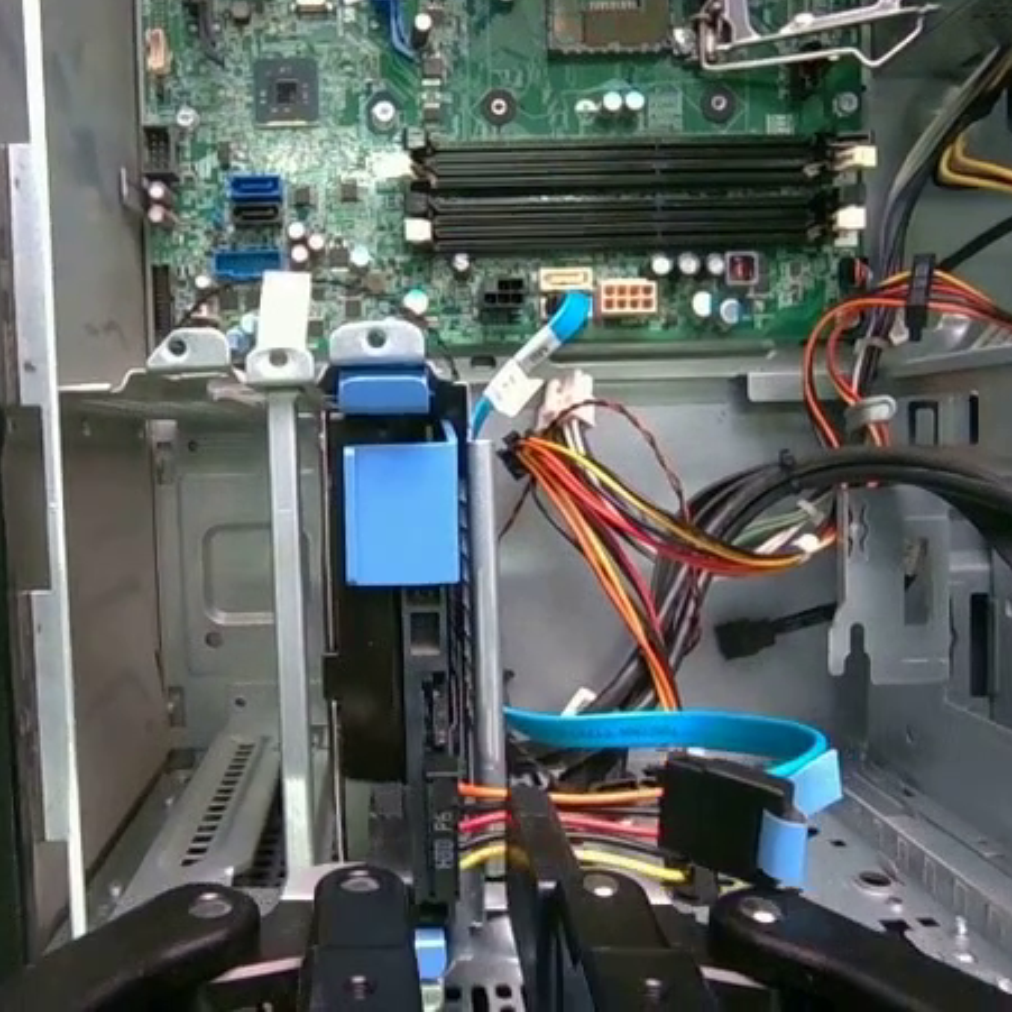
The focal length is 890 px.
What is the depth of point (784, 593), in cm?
32.4
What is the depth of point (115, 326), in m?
0.274
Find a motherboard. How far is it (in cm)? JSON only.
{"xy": [465, 126], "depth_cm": 30.1}
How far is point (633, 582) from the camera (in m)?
0.250
